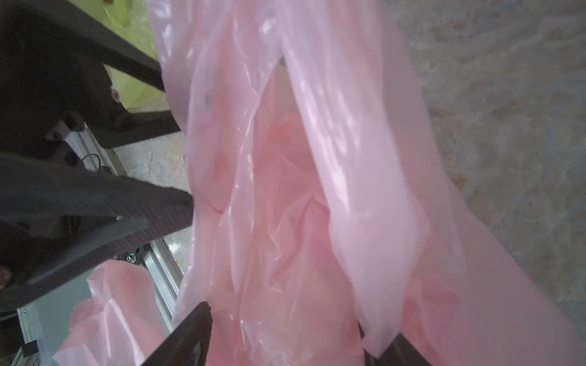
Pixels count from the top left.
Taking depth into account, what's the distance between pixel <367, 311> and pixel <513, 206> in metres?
About 0.172 m

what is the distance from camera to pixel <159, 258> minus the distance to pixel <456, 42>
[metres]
About 0.160 m

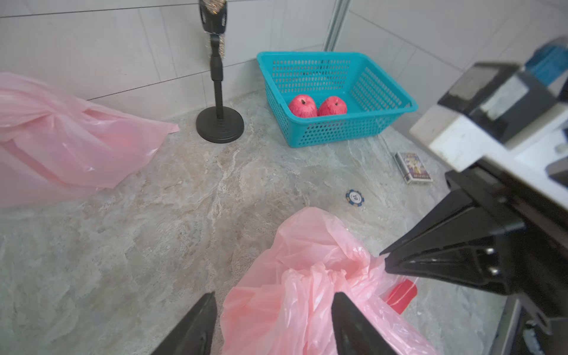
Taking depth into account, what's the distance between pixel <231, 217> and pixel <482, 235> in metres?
About 0.314 m

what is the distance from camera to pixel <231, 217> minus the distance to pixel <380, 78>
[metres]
About -0.182 m

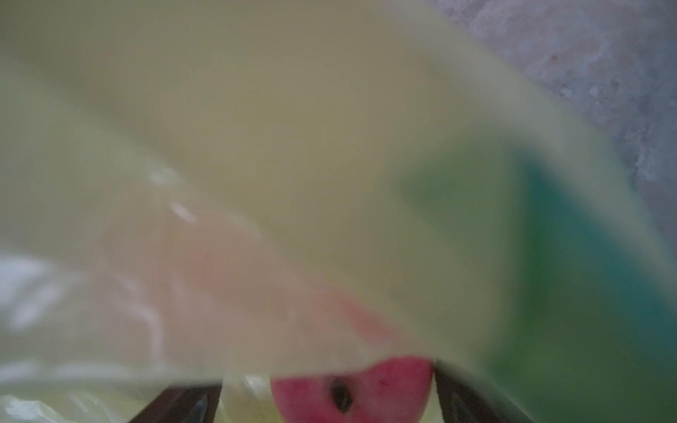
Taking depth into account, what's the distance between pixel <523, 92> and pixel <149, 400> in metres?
About 0.314 m

